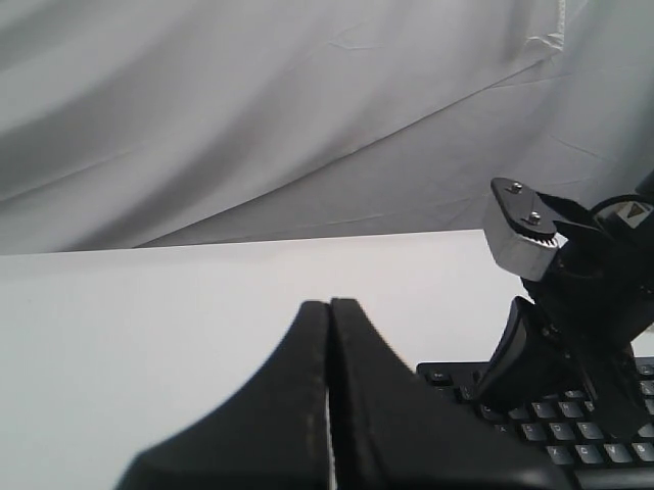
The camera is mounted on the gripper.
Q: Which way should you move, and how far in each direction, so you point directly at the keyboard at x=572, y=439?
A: Right: 121 mm, then down: 118 mm.
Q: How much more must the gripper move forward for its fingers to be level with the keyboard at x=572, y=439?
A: Around 98 mm.
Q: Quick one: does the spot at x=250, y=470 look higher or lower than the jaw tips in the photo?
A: Lower.
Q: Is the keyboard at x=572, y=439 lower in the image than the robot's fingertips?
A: Yes.
